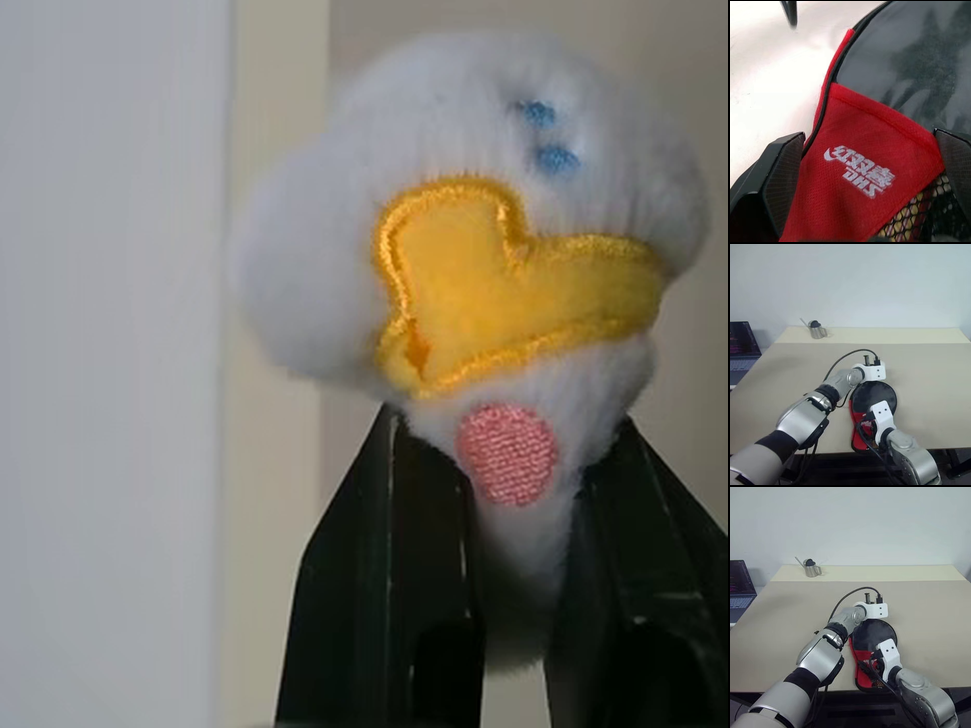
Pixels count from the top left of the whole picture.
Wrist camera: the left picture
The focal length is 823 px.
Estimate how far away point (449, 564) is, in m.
0.062
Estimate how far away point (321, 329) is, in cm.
7.5
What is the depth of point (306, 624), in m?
0.063
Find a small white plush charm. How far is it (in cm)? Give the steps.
Position in the image: (475, 230)
Opposite edges: (235, 237), (635, 397)
Size in pixels = sqrt((635 - 235)**2 + (397 - 237)**2) = 431 px
Real size ~ 4.0 cm
Distance = focal length * real size / size in pixels = 823 * 4.0 / 431 = 7.6 cm
